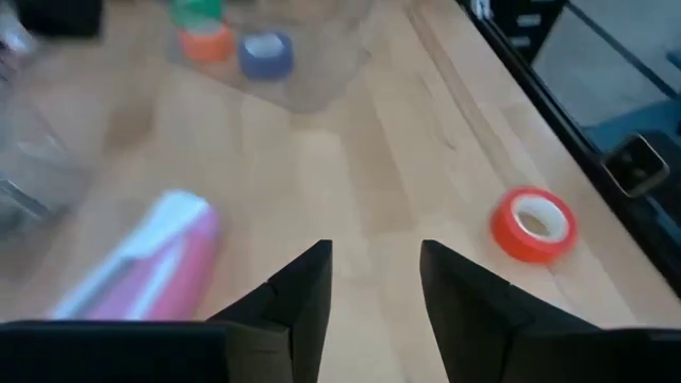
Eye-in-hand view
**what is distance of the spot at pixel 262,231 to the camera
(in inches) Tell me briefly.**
The estimated depth of the spot at pixel 262,231 from the camera is 11.5 inches.

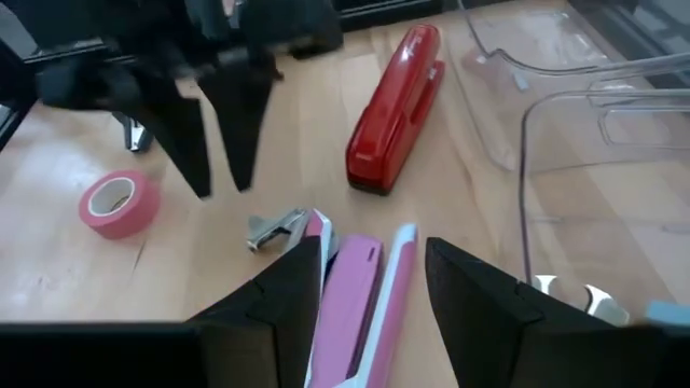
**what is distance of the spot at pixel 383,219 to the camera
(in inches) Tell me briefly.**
The estimated depth of the spot at pixel 383,219 from the camera is 11.1 inches.

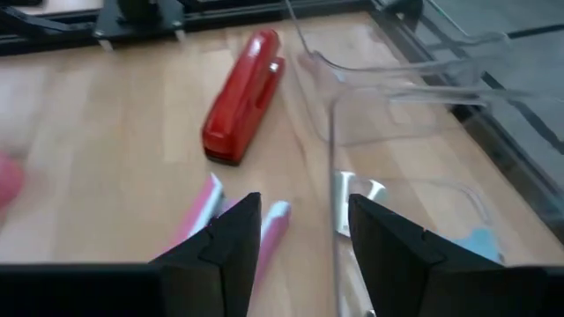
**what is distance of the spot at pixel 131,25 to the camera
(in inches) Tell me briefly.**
The estimated depth of the spot at pixel 131,25 from the camera is 16.0 inches.

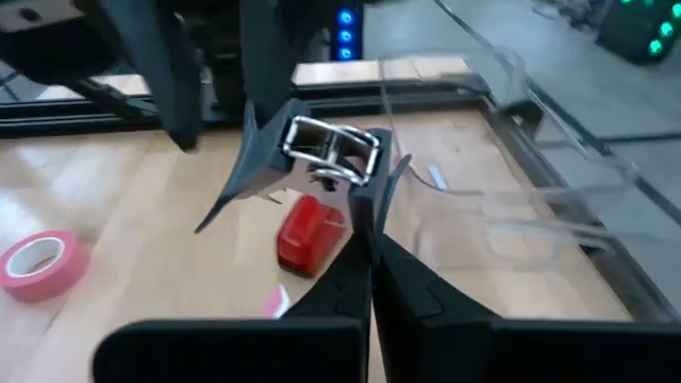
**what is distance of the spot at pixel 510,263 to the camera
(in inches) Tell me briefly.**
The estimated depth of the spot at pixel 510,263 from the camera is 12.4 inches.

